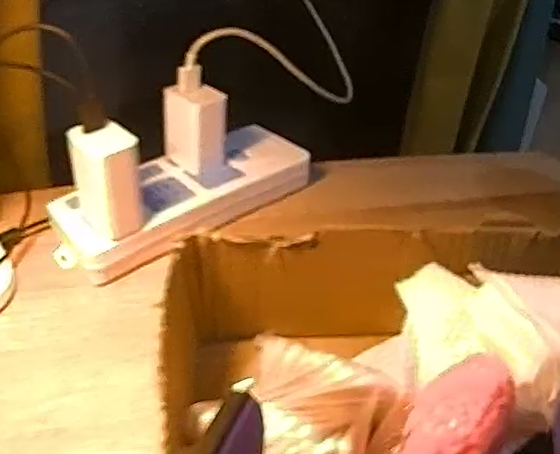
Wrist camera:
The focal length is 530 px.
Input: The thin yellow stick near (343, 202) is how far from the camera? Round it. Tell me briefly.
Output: I don't see any thin yellow stick in this image.
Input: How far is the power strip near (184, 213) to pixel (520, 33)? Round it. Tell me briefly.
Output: Estimated: 0.85 meters.
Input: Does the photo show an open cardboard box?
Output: Yes
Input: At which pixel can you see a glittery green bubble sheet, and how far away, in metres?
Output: I can't tell, because I don't see any glittery green bubble sheet.
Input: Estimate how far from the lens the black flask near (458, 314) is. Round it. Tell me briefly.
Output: I can't answer that: there isn't a black flask in the photo.
